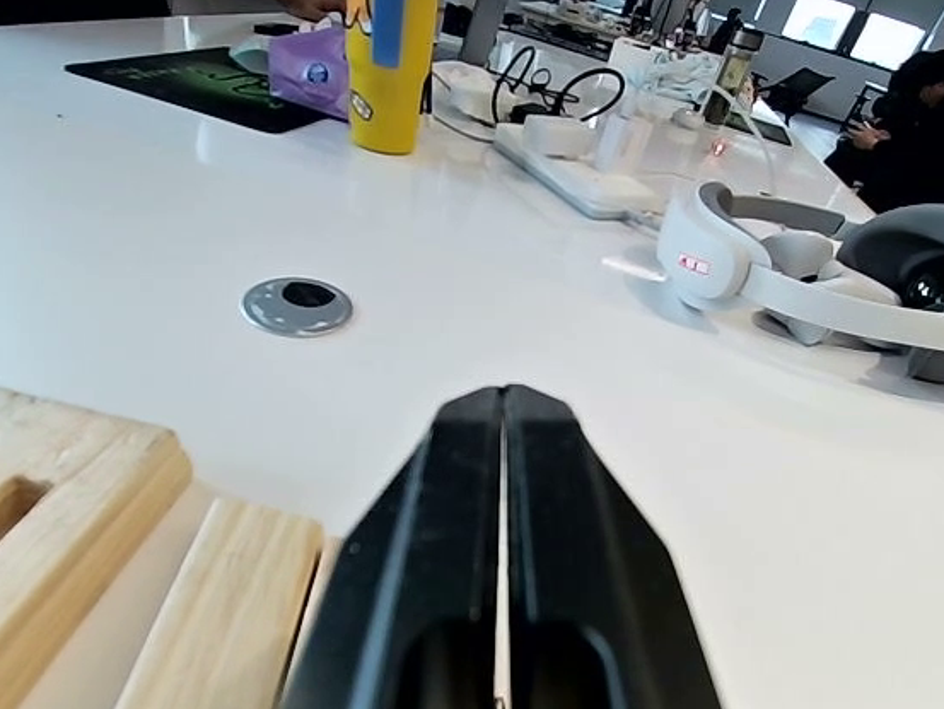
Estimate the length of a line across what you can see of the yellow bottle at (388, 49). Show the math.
True span ≈ 8.0 cm
Edges: (346, 46), (431, 53)
Span in pixels = √((431 − 346)² + (53 − 46)²) = 85 px
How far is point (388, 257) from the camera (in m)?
0.370
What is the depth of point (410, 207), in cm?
44.9
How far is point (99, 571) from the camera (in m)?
0.150
